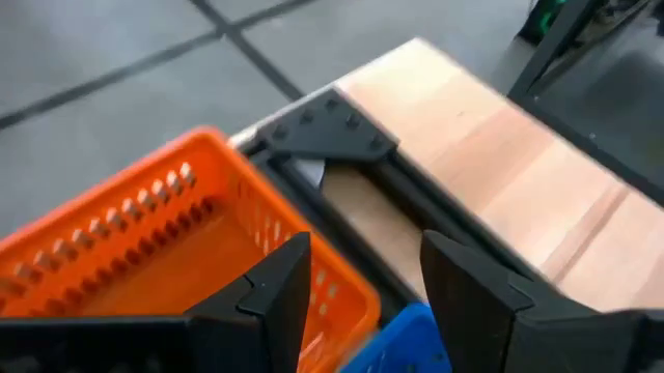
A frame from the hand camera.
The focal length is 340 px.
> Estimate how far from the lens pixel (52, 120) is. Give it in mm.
Approx. 1168 millimetres.
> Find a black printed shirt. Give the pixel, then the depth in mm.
I can't answer that: there isn't a black printed shirt in the photo.
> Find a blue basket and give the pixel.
(399, 340)
